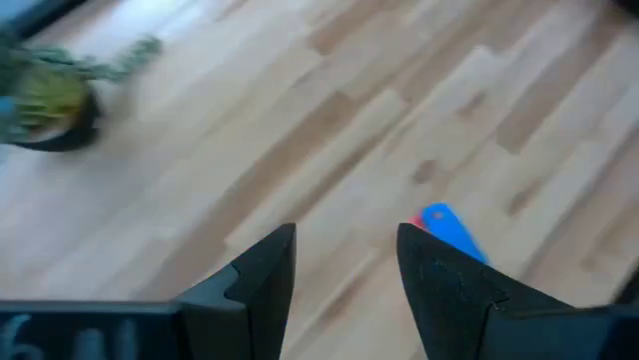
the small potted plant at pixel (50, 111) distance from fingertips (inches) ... 13.7
